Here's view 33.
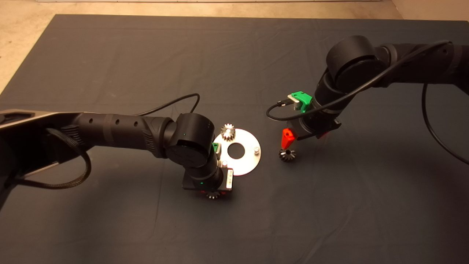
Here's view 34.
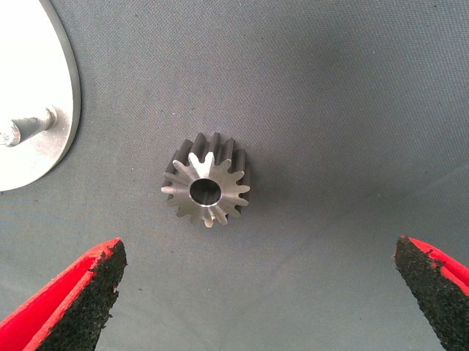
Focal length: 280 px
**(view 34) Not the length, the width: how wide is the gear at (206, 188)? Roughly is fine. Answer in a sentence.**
The real-world width of the gear at (206, 188) is close to 4 cm.

